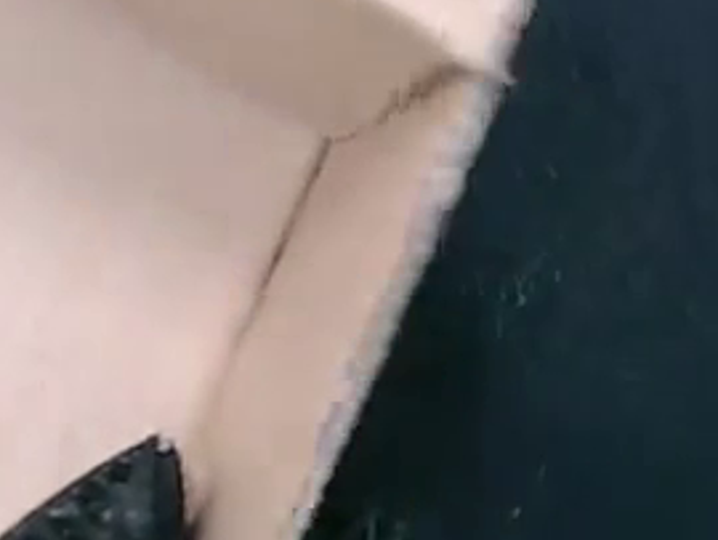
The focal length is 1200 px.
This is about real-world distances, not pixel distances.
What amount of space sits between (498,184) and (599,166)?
14 mm

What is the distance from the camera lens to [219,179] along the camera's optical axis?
5.81 inches

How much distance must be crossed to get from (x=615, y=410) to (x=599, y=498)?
1.2 centimetres

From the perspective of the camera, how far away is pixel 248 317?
0.484ft

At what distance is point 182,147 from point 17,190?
20mm

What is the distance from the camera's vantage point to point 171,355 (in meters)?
0.145

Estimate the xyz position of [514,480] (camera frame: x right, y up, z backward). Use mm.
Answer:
(20, -27, -155)

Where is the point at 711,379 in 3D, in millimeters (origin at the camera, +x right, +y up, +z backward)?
(46, -14, -161)

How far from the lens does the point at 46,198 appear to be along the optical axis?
5.66 inches

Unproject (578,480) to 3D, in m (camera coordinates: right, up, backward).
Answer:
(0.028, -0.027, -0.157)

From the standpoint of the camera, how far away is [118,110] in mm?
145

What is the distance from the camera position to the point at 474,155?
15.5 cm

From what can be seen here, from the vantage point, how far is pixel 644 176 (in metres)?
0.160

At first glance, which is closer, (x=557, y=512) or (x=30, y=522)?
(x=30, y=522)

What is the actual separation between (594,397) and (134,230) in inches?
2.47

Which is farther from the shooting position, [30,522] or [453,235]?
[453,235]

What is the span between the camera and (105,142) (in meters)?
0.145

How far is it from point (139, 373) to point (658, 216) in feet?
0.229

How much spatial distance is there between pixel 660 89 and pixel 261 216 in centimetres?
5.5

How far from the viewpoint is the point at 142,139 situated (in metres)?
0.146
